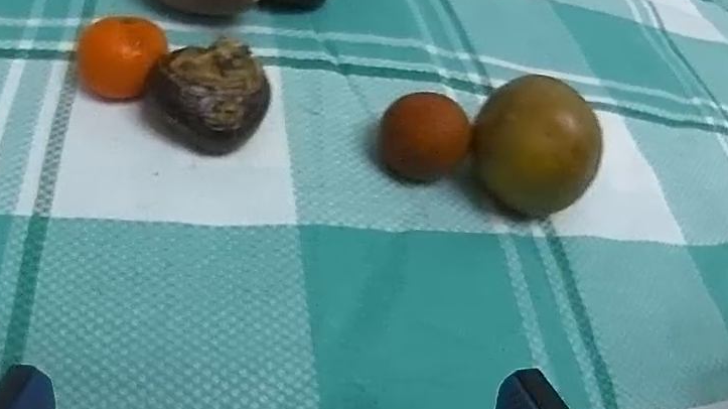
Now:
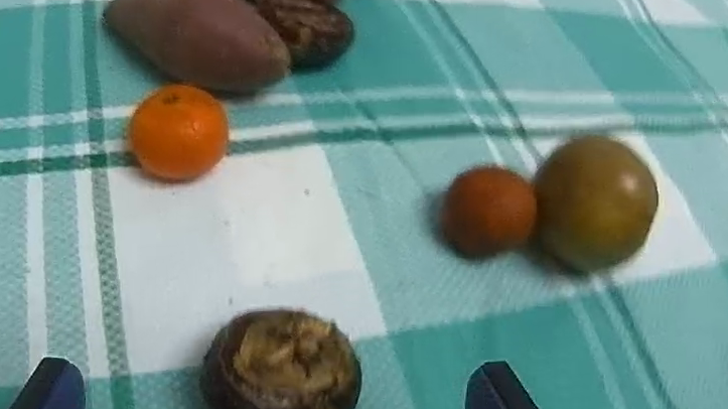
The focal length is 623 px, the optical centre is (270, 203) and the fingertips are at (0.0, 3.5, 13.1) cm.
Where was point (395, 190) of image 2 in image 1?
[339, 112]
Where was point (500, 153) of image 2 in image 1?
[457, 96]
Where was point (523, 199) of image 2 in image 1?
[456, 124]
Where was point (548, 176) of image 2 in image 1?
[487, 108]
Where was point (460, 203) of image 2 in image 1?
[393, 121]
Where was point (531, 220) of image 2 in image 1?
[463, 145]
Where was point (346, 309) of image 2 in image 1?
[262, 197]
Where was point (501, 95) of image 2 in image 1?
[476, 57]
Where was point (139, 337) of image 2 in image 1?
[66, 190]
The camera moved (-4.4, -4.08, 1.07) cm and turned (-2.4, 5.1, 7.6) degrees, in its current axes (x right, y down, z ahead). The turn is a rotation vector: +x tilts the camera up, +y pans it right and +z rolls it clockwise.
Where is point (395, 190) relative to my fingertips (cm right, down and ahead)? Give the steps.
Same point in image 1: (339, 112)
Lens distortion: small
With the camera's turn undone = (339, 112) rotated by (2.4, -5.1, -7.6) degrees = (269, 81)
Shift in x = 269 - 395 = -126 px
Pixels from centre = 269 - 270 = -1 px
Depth = (focal length * move right - pixels from centre * move ahead) / shift = (623 * (-4.4) - (-1) * 1.07) / (-126) = (-2741.2 - (-1.07)) / (-126) = -2740.13 / (-126) = 21.7 cm
Right of the camera = (x - centre x) * depth / focal length = (395 - 270) * 21.7 / 623 = 4.4 cm
Down from the camera = (y - centre y) * depth / focal length = (190 - 203) * 21.7 / 623 = -0.5 cm
From the fingertips = (right, down, depth) - fingertips = (4.4, -0.5, 21.7) - (0.0, 3.5, 13.1) = (4.4, -4.0, 8.6) cm
Between the fingers? no
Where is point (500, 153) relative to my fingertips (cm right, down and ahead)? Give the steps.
Same point in image 1: (457, 96)
Lens distortion: small
With the camera's turn undone = (457, 96) rotated by (2.4, -5.1, -7.6) degrees = (382, 52)
Shift in x = 382 - 500 = -118 px
Pixels from centre = 382 - 270 = 112 px
Depth = (focal length * move right - pixels from centre * move ahead) / shift = (623 * (-4.4) - 112 * 1.07) / (-118) = (-2741.2 - 119.84) / (-118) = -2861.04 / (-118) = 24.2 cm
Right of the camera ~ 9.4 cm
Down from the camera ~ -2.0 cm
From the fingertips = (right, down, depth) - fingertips = (9.4, -2.0, 24.2) - (0.0, 3.5, 13.1) = (9.4, -5.5, 11.1) cm
Between the fingers? no
